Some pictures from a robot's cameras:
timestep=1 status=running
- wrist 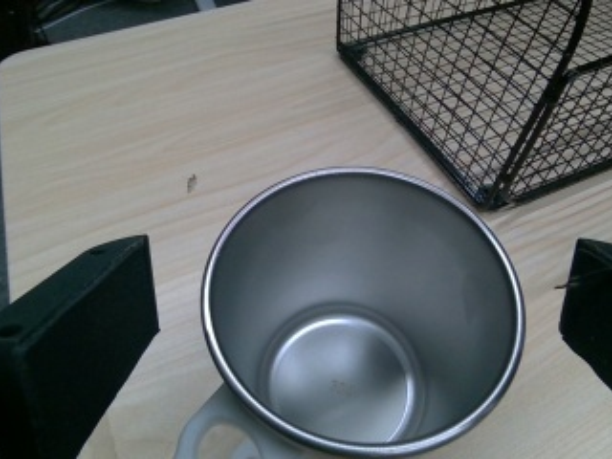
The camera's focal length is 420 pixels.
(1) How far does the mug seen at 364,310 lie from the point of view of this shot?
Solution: around 18.7 centimetres
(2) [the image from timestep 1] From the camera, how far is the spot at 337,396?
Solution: around 17.6 centimetres
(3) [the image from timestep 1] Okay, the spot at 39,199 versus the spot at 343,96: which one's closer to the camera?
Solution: the spot at 39,199
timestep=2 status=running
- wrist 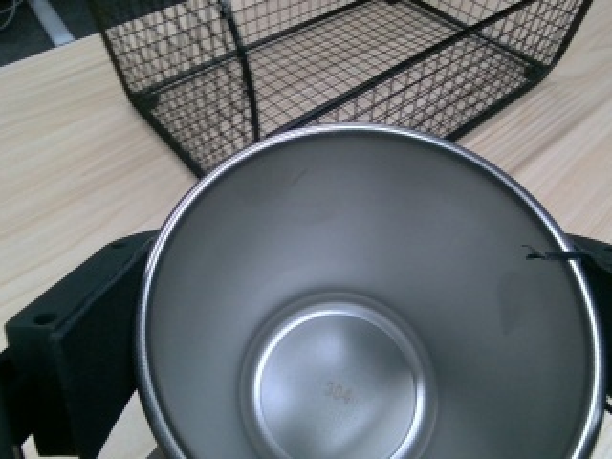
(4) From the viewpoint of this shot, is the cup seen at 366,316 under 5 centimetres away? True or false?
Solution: false
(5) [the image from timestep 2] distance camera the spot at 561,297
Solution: around 8.0 centimetres
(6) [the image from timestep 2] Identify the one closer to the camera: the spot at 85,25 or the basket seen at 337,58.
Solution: the basket seen at 337,58
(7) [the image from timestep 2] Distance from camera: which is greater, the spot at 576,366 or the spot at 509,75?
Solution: the spot at 509,75
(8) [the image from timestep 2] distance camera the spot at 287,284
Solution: around 11.1 centimetres
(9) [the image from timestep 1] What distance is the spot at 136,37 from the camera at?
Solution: around 37.8 centimetres
